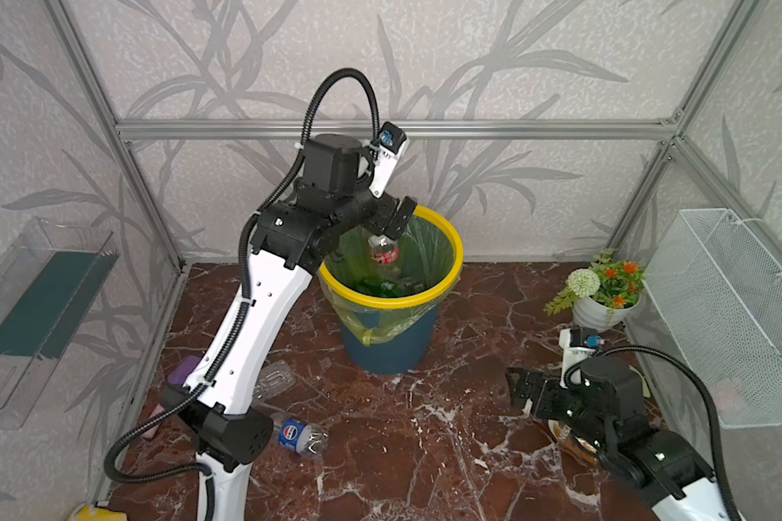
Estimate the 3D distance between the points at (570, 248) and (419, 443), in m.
0.734
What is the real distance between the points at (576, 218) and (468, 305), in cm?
38.3
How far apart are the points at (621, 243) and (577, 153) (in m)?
0.310
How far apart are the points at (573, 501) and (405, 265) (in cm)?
56.4
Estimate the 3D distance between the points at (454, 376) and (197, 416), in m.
0.613
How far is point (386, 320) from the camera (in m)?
0.823
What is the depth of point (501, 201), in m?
1.148
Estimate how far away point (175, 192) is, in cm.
110.9
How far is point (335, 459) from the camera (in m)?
0.890
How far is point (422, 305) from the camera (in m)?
0.784
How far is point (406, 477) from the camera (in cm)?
86.8
